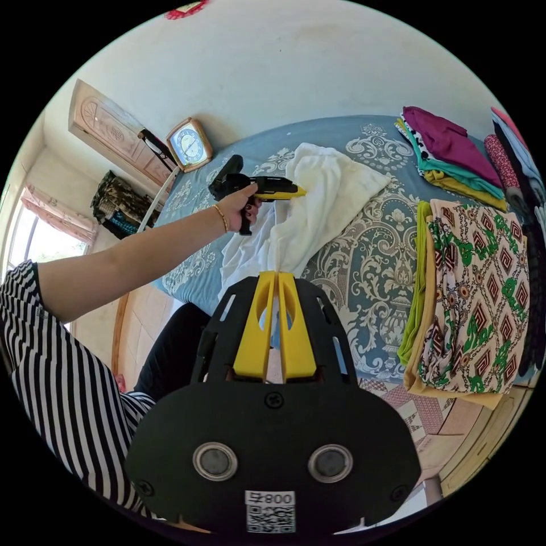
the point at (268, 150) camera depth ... 62.0 cm
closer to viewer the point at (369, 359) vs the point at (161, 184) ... the point at (369, 359)
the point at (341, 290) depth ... 31.7 cm
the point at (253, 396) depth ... 4.6 cm
